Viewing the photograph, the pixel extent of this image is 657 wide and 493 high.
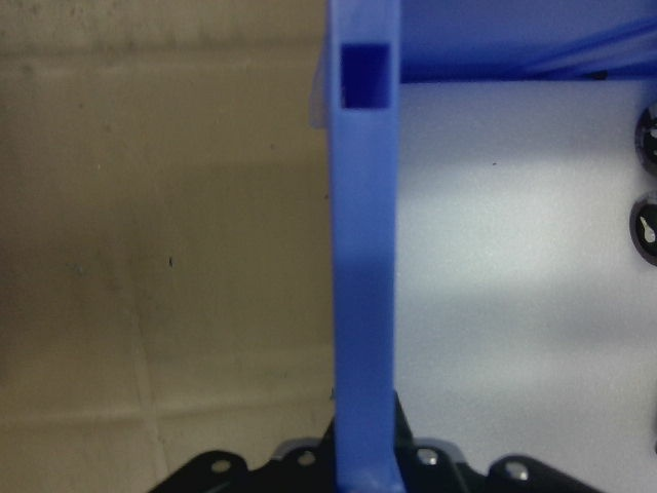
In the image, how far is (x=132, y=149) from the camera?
0.968ft

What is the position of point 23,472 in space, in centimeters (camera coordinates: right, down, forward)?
(-23.1, 16.9, 35.1)

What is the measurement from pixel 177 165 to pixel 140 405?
17.7 cm

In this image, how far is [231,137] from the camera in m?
0.299

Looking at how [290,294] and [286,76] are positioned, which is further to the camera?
[290,294]

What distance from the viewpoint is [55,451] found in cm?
34.9

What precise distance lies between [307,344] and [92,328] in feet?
0.486

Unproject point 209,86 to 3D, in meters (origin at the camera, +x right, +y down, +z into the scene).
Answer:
(-0.075, -0.097, 0.289)

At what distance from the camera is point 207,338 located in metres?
0.336

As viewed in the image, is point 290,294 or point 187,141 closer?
point 187,141

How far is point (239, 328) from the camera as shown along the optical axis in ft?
1.104

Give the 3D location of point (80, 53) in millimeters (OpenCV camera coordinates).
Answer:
(-148, -112, 277)

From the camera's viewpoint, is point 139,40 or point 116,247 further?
point 116,247

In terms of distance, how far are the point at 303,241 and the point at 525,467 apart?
0.231 metres

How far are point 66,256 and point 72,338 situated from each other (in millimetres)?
59

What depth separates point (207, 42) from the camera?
0.926 feet

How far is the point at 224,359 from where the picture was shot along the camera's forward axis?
342 millimetres

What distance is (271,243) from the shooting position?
1.054 ft

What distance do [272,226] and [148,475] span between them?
0.218 metres

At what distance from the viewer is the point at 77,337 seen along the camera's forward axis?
326mm

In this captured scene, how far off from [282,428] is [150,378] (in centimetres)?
10.5
